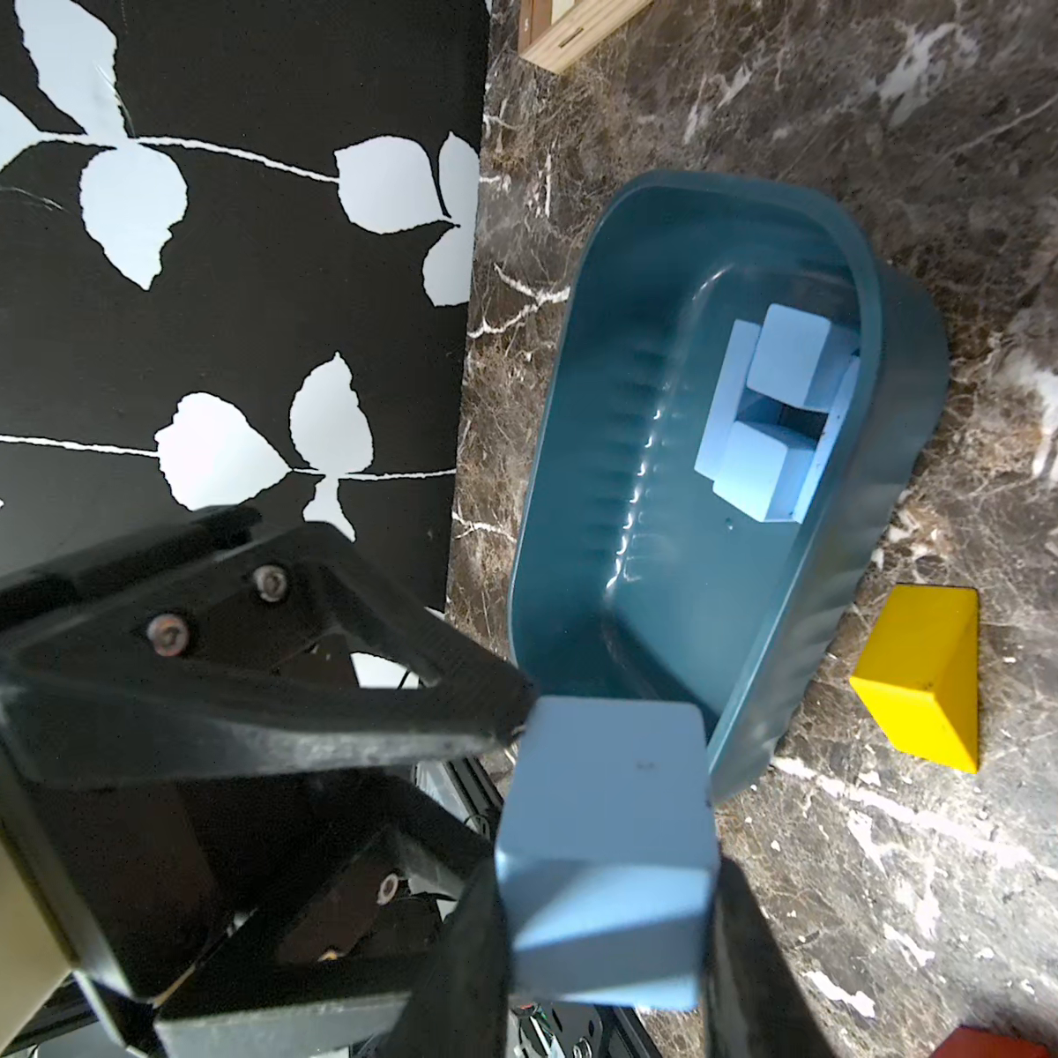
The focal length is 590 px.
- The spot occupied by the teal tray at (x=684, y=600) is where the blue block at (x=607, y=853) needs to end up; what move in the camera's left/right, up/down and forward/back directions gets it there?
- Right 0.045 m, then up 0.011 m, then forward 0.231 m.
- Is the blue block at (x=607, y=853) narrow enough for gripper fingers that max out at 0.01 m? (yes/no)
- No.
